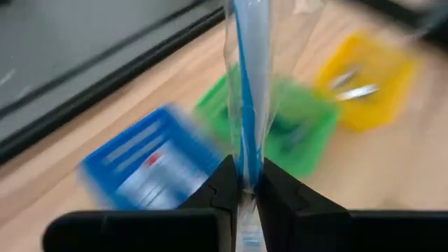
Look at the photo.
The arm's lateral step to align the jaws with the yellow bin at [383, 64] is 252 mm to the right.
In the camera picture, the vertical way to aim at the yellow bin at [383, 64] is up.
